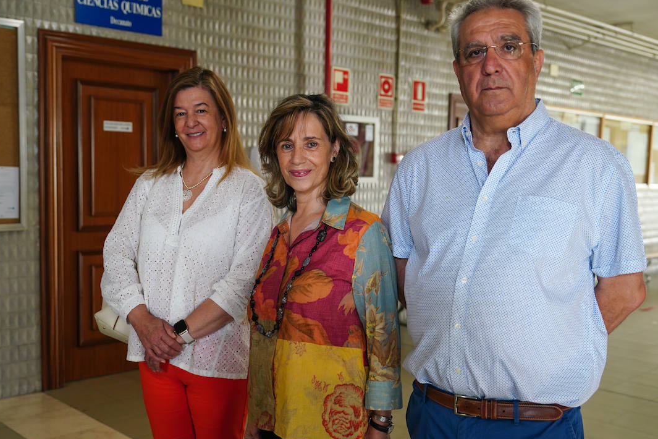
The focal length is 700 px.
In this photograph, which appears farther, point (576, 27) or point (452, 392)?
point (576, 27)

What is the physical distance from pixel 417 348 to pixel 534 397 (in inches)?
13.0

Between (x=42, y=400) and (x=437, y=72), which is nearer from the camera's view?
(x=42, y=400)

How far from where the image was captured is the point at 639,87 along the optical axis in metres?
11.6

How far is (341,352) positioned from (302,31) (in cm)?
507

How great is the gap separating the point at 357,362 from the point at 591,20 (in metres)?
7.99

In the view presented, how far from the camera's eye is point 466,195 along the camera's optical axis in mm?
1805

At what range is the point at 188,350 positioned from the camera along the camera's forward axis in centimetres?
237

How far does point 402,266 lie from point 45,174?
361 centimetres

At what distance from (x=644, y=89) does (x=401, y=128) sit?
6.22 metres

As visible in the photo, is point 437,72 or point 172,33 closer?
point 172,33

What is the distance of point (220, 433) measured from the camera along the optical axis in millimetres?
2399

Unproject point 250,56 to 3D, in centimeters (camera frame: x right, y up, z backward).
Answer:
(-68, 140, -607)

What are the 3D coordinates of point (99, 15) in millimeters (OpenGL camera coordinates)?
(-1650, 1460, -5056)

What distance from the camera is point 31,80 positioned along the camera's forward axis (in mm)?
4791

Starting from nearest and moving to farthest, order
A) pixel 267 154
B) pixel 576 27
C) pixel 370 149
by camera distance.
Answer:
pixel 267 154 < pixel 370 149 < pixel 576 27

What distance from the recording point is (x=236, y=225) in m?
2.47

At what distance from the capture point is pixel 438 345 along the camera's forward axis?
177cm

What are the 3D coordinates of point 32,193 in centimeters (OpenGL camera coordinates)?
(-206, 18, -484)

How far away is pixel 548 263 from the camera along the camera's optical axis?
1673 mm

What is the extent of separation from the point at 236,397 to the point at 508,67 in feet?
4.75

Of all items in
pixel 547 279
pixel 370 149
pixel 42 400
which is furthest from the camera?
pixel 370 149

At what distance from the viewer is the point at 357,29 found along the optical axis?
7.02m
